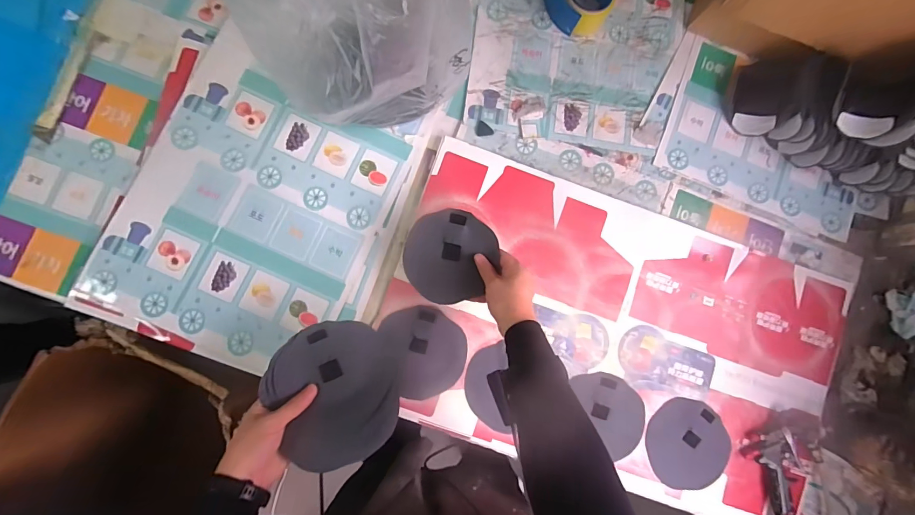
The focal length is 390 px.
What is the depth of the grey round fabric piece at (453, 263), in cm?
59.7
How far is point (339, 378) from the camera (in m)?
0.498
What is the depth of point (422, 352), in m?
0.631
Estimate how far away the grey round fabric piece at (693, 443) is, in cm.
65.6
